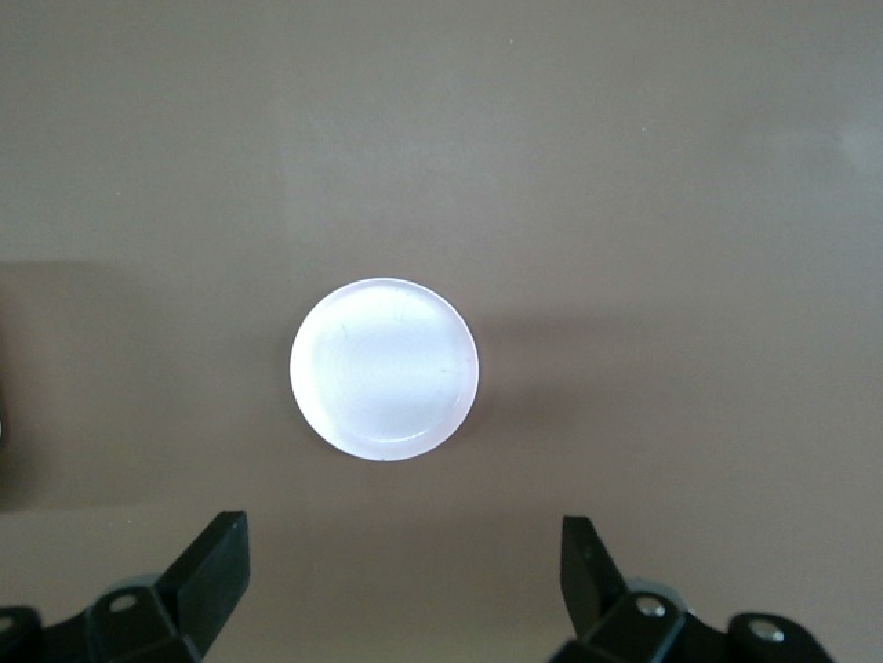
Ignoring sideways offset, the small white plate at (384, 355) is ahead of the fingertips along the gripper's pointing direction by thirty-eight centimetres.
The left/right displacement of the small white plate at (384, 355) relative to the tool tip is five centimetres to the left.
